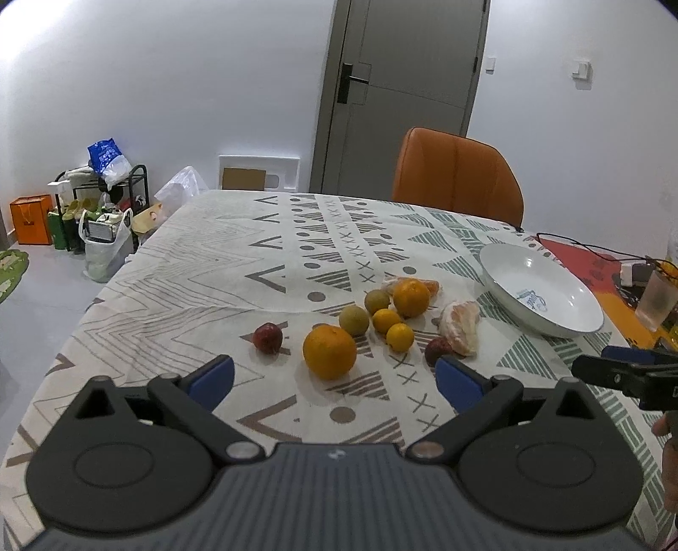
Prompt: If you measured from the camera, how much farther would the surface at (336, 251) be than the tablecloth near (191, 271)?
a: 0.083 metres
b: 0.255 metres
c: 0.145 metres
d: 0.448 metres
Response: a

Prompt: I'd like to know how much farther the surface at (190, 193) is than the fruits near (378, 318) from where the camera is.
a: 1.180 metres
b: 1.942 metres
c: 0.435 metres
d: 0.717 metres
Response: a

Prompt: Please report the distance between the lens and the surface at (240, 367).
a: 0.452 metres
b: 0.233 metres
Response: b

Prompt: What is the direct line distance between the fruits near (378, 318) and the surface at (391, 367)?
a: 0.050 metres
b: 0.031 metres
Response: a

